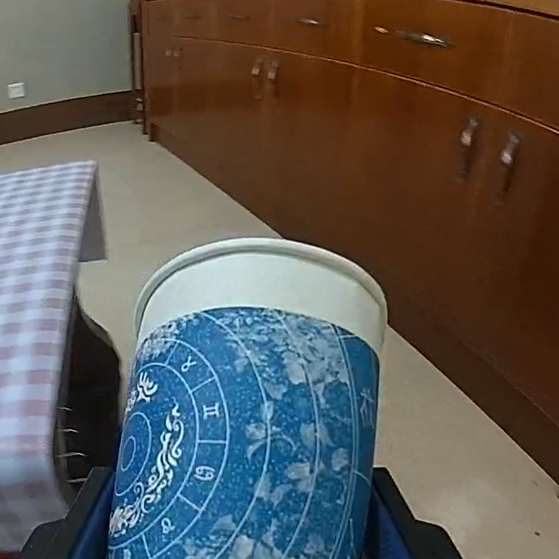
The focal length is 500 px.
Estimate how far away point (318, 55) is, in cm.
101.4
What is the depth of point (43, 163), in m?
2.120
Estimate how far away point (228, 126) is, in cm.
154.2
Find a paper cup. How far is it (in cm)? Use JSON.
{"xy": [242, 479], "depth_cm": 8.4}
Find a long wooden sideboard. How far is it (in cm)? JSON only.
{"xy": [531, 165], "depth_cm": 64.2}
